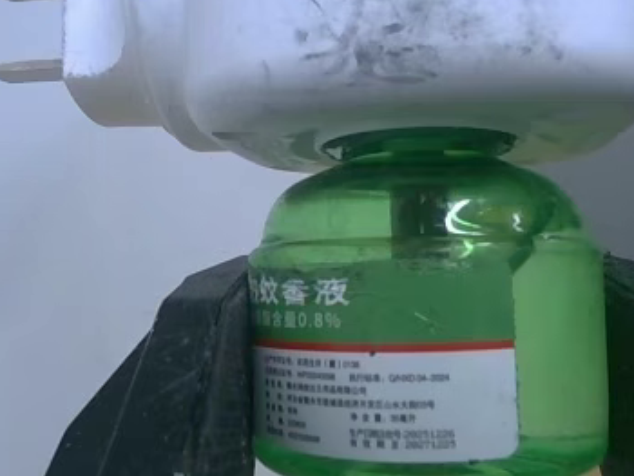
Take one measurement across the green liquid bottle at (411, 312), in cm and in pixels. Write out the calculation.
Physical size ≈ 3.8 cm
Edge pixels: (253, 317), (604, 308)
Size in pixels = √((604 − 253)² + (317 − 308)²) = 351 px
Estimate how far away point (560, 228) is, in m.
0.076
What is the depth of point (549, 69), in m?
0.063
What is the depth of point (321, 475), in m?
0.073
